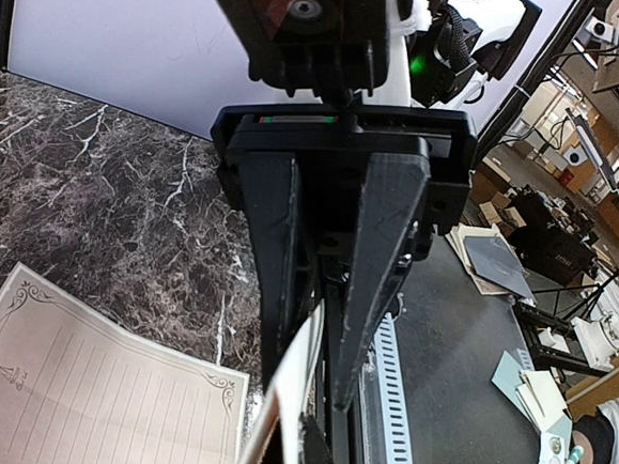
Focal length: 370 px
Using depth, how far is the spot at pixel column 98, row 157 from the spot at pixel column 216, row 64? 10.8 in
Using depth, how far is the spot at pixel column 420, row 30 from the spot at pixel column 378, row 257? 4.9 in
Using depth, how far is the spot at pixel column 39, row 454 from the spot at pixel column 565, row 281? 168.1 in
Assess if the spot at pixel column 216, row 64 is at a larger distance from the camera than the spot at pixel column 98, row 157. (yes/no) yes
